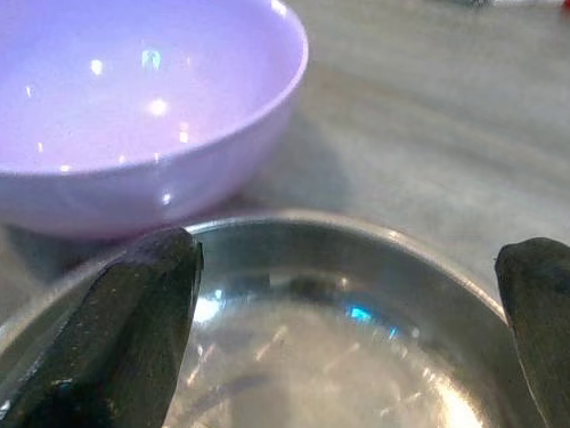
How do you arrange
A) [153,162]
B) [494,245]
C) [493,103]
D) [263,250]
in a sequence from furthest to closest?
[493,103] → [494,245] → [263,250] → [153,162]

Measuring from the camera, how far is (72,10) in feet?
0.657

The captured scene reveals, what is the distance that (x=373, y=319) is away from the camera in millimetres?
152

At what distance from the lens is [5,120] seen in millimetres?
190

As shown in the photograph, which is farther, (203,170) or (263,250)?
(263,250)

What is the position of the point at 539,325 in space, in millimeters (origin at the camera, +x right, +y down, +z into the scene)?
(44, 19, 78)

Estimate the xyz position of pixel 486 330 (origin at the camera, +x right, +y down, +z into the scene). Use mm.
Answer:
(59, 34, 132)

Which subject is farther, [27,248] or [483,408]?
[27,248]

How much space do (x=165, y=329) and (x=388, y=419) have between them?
0.086 metres

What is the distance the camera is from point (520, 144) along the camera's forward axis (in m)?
0.240

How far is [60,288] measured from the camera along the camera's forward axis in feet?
0.476

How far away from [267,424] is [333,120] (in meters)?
0.158

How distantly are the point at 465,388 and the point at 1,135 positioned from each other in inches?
7.54

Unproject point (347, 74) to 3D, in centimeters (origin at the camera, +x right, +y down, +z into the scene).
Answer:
(3.7, -8.3, 27.7)

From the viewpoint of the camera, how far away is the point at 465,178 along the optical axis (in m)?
0.218

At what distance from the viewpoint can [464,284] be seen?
138 mm

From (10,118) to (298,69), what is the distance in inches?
4.75

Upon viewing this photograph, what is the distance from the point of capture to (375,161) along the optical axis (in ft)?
0.728

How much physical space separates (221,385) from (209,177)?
6.4 cm

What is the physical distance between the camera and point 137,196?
13.0cm

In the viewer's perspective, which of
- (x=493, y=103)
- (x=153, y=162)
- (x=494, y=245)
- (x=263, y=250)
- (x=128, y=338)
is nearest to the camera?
(x=128, y=338)

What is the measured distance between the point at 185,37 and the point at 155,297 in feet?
0.534
